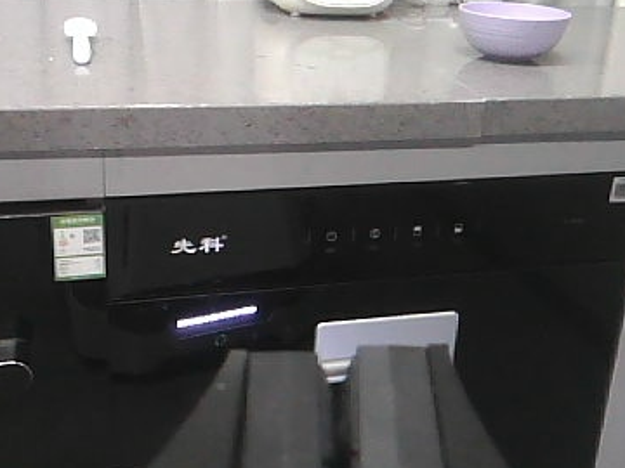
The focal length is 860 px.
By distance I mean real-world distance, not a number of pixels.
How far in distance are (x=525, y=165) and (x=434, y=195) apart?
0.105 m

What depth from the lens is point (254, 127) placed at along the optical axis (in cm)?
80.7

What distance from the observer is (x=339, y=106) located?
0.818 metres

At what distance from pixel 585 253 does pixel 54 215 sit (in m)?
0.583

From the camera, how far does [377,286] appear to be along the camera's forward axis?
3.046 feet

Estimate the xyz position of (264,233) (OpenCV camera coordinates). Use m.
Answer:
(-0.048, -0.001, 0.869)

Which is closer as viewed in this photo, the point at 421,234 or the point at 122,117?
the point at 122,117

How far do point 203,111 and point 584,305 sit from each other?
0.515 meters

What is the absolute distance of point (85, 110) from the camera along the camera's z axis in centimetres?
76.2

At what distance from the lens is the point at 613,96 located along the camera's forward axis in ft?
2.953

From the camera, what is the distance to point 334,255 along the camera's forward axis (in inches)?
35.42

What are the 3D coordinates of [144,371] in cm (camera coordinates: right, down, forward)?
(-17.1, 14.1, 89.5)

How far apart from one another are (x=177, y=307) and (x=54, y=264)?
13.0 centimetres

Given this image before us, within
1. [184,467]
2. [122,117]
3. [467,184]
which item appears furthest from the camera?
[467,184]

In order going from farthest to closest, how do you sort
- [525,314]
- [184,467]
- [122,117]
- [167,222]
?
[525,314]
[167,222]
[122,117]
[184,467]

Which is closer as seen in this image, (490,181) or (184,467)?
(184,467)

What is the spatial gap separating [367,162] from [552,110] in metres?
0.203

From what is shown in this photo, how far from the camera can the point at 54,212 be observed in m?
0.796

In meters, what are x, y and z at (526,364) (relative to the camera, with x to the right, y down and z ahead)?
(0.255, 0.156, 1.023)

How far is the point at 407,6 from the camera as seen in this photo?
1.413 meters

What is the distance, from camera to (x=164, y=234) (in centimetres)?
84.0

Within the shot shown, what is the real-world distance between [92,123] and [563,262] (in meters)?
0.543

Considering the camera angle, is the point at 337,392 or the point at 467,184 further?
the point at 467,184
